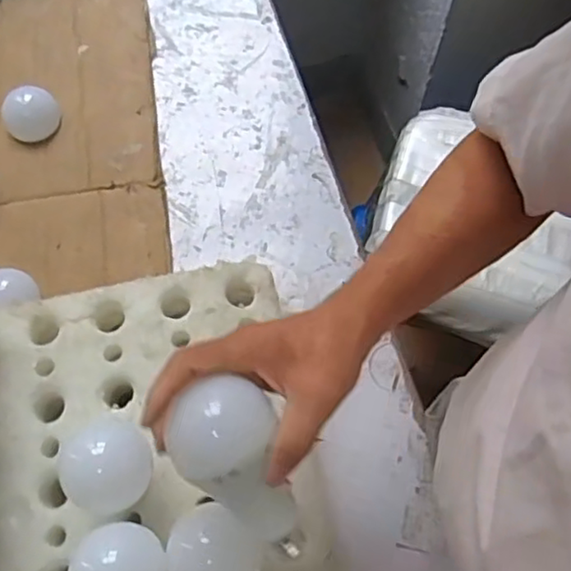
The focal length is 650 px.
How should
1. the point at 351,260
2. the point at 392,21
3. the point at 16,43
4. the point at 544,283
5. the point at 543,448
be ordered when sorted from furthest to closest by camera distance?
the point at 392,21 → the point at 544,283 → the point at 16,43 → the point at 351,260 → the point at 543,448

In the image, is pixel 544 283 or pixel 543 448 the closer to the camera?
pixel 543 448

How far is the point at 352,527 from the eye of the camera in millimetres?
592

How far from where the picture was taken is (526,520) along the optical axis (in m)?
0.357

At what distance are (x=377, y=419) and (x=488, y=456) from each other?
0.224 m

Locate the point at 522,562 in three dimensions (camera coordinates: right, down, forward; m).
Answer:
(0.125, 0.147, 0.364)

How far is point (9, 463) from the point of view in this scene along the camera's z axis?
54.1cm

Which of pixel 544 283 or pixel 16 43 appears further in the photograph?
pixel 544 283

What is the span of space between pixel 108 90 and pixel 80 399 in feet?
1.289

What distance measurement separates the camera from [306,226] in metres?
0.707

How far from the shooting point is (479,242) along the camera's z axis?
0.442 m

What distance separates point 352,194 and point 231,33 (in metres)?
0.838

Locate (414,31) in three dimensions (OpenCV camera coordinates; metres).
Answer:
(0.234, -0.470, 1.190)

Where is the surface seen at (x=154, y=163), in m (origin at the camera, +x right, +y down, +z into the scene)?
(-0.153, -0.143, 0.731)

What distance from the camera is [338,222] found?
706 millimetres

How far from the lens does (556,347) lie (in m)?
0.343

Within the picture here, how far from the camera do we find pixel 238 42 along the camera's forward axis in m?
0.791

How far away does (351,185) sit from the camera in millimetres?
1609

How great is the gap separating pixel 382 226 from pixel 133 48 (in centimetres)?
41.8

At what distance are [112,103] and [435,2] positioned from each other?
610mm

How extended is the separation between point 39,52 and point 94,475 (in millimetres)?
565

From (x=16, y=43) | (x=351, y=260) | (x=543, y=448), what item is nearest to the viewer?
(x=543, y=448)

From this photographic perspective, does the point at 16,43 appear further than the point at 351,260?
Yes
